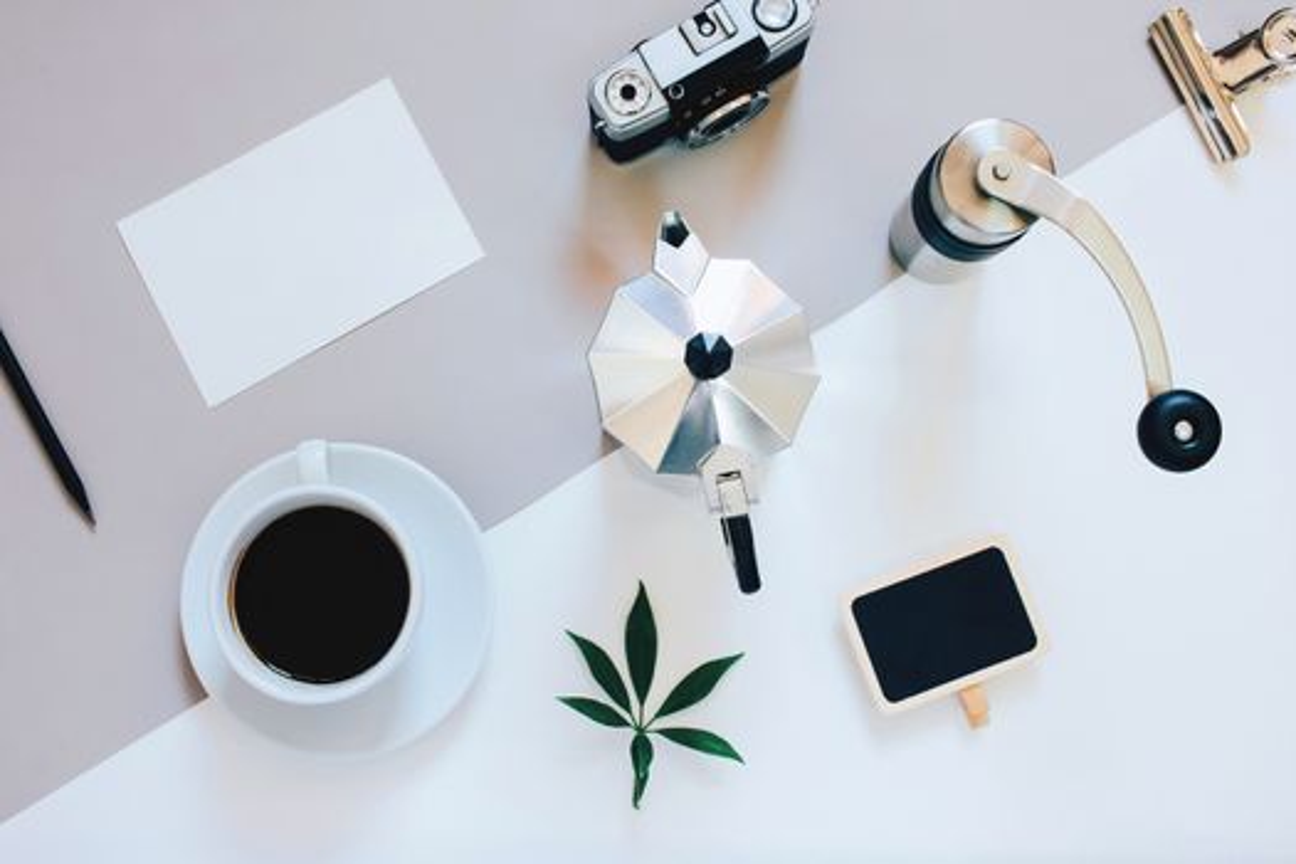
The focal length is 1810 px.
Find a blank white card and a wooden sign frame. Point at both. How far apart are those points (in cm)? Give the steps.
Blank white card: at (299, 243), depth ≈ 86.4 cm
Wooden sign frame: at (959, 685), depth ≈ 86.3 cm
Offset in the image plane ≈ 37.8 cm
Depth offset = 86.4 - 86.3 = 0.1 cm
Total distance = √(offset in the image plane² + depth offset²) = √(37.8² + 0.1²) = 37.8 cm
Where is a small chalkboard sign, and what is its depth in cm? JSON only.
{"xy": [944, 630], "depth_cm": 86.8}
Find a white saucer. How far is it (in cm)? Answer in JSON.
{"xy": [433, 635], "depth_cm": 84.7}
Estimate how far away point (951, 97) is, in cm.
89.1
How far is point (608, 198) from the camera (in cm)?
87.8
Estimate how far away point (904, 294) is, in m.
0.886
